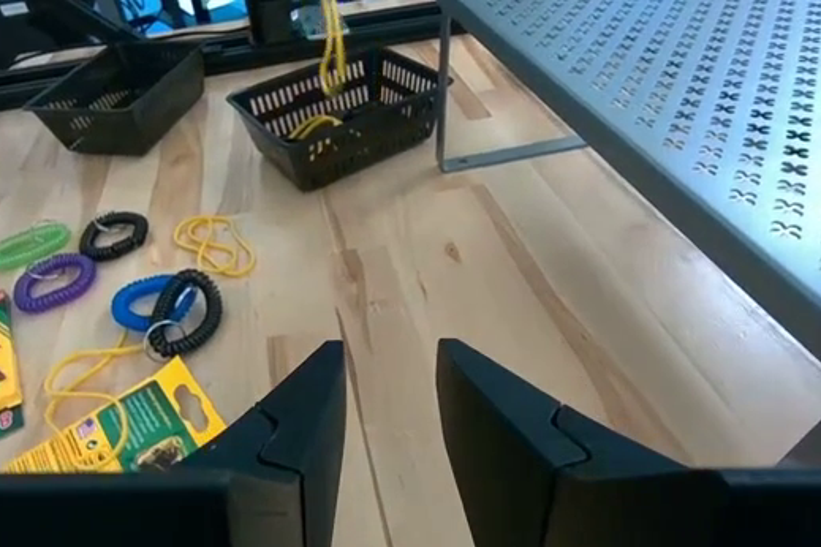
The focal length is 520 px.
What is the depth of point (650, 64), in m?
0.216
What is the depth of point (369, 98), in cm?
48.5
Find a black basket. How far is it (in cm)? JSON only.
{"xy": [139, 109], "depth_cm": 44.3}
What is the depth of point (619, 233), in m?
0.340
